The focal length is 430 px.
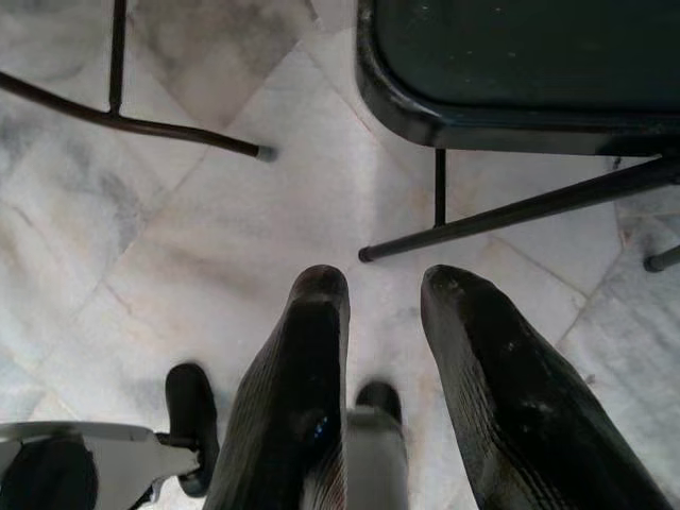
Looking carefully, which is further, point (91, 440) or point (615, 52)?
point (91, 440)

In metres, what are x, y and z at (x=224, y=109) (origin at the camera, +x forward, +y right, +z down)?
(0.747, -0.203, -0.249)

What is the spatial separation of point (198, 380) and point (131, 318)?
0.526ft

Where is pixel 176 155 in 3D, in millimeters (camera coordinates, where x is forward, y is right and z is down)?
(740, -285, -168)

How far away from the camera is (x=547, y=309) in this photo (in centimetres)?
65.2

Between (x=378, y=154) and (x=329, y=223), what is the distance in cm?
14.0

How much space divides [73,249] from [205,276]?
0.244 m

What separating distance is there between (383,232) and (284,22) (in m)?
0.423

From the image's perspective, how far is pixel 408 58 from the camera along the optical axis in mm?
263

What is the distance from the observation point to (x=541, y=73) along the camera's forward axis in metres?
0.254

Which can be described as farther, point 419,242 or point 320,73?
point 320,73

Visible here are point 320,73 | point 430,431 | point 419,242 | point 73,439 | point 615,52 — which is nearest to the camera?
point 615,52

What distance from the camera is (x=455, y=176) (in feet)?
2.253

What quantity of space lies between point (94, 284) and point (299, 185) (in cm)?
38.3

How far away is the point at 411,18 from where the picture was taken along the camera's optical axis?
0.880ft

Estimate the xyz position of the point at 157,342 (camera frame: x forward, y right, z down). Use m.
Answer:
(0.691, -0.296, 0.146)

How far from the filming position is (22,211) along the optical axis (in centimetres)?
75.4

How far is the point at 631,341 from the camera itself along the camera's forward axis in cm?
63.7

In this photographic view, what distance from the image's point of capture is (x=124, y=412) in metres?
0.678

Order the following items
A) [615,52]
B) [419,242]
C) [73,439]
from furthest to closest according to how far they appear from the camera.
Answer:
[419,242]
[73,439]
[615,52]

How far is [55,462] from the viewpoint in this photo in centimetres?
34.8

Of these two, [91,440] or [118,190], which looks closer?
[91,440]

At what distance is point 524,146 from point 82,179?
0.752m
